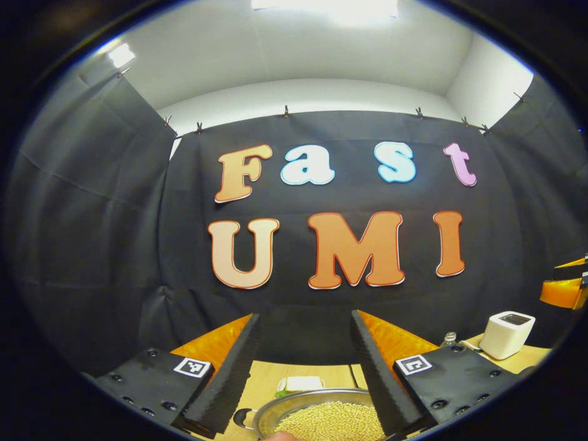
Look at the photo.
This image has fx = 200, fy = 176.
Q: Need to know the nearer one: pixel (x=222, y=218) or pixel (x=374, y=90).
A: pixel (x=222, y=218)
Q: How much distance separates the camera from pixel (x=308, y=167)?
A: 84.4 centimetres
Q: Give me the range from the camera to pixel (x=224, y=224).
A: 82.9 centimetres
